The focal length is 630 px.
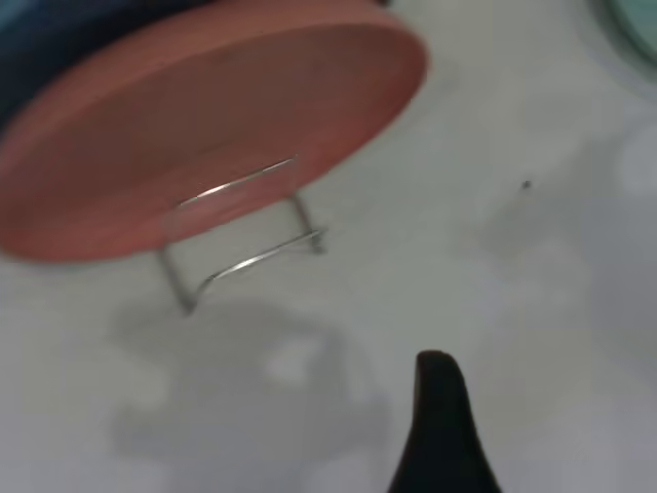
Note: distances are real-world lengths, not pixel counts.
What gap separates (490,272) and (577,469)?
5.28 inches

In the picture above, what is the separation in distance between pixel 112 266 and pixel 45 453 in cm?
10.8

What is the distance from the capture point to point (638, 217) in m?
0.43

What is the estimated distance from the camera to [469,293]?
403 millimetres

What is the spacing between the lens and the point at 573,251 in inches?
16.47

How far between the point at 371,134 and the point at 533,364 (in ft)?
0.60

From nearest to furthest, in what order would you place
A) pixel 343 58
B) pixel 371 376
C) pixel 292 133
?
pixel 343 58 → pixel 292 133 → pixel 371 376

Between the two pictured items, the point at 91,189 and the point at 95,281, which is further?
the point at 95,281

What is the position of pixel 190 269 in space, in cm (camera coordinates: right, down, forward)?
(-8.6, 0.9, 37.5)

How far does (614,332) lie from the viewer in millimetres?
415

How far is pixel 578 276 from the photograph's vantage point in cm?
41.6

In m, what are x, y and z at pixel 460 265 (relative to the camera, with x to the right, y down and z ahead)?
(0.080, 0.007, 0.404)

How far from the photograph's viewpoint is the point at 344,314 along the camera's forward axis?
0.39 m

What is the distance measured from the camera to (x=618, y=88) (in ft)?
1.45

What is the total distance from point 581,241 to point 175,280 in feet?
0.86

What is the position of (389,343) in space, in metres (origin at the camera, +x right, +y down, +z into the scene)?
(0.033, 0.056, 0.389)

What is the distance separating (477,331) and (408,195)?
0.10 meters

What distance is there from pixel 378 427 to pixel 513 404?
8.9 cm

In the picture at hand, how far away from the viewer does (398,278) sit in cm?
39.6

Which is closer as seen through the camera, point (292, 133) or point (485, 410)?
point (292, 133)

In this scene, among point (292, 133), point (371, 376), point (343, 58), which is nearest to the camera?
point (343, 58)

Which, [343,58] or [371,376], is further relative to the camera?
[371,376]

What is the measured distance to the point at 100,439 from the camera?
1.159ft
